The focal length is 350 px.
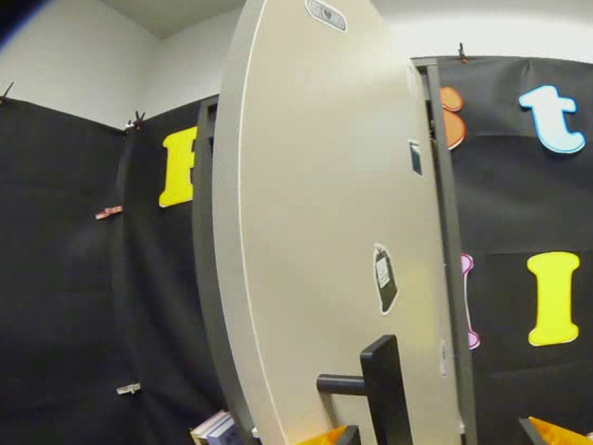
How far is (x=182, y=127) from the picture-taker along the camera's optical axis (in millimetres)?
1279

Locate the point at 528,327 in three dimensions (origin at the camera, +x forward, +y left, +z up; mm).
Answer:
(799, -646, -337)

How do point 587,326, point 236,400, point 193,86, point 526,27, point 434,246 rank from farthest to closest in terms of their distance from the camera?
point 193,86, point 526,27, point 587,326, point 236,400, point 434,246

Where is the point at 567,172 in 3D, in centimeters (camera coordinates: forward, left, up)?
(81.3, -77.2, 21.1)

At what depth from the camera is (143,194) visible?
1265 mm

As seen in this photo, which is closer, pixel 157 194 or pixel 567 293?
pixel 567 293

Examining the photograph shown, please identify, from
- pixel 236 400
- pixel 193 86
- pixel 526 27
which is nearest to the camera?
pixel 236 400

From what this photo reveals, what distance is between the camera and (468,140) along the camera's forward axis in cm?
93.8

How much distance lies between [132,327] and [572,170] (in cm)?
158.0

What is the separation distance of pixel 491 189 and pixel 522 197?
0.097 metres

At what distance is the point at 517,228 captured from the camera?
852 mm

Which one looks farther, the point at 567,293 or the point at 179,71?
the point at 179,71

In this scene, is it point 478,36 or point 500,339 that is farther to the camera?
point 478,36

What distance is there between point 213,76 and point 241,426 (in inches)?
54.59

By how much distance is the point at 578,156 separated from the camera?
80.5 cm

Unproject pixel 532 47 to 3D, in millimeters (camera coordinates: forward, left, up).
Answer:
(951, -755, 809)

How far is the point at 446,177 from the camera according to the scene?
425 mm

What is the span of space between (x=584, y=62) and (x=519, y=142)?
527 mm

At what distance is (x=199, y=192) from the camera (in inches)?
21.69

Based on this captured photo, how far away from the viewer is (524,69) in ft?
2.971

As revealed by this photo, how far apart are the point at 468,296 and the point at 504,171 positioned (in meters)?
0.439

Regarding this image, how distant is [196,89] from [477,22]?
3.727 feet

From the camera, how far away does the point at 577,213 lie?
30.94 inches
